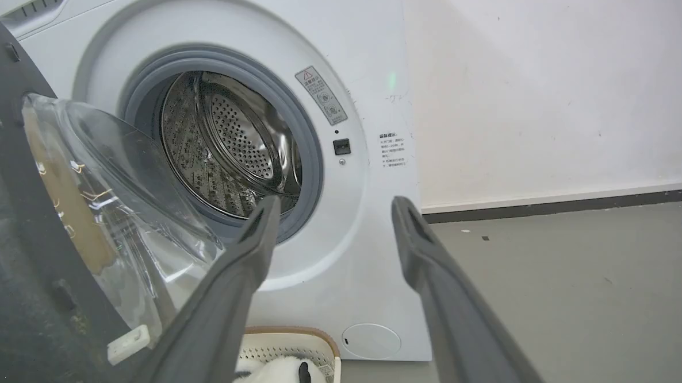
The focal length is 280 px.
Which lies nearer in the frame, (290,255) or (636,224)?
(290,255)

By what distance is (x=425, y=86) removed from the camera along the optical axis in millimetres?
784

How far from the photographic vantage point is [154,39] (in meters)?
0.357

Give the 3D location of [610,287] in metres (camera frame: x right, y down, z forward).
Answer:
(0.620, 0.221, 0.646)

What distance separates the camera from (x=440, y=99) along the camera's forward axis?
2.609 ft

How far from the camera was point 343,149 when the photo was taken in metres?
0.393

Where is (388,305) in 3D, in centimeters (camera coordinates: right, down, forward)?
(8.2, 20.0, 49.6)

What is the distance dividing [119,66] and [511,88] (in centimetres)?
86.1

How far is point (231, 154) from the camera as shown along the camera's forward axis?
83.0 cm

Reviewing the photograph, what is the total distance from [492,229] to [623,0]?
661mm

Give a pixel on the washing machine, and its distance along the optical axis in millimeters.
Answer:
(366, 58), 322 millimeters

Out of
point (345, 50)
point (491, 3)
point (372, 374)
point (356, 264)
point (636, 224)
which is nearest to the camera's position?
point (345, 50)

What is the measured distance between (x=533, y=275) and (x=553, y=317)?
0.408ft

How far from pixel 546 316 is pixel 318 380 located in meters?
0.510

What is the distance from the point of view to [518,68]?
0.735 metres

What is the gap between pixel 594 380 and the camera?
1.607 feet

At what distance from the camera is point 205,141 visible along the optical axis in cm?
79.3

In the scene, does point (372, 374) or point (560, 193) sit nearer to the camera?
point (372, 374)
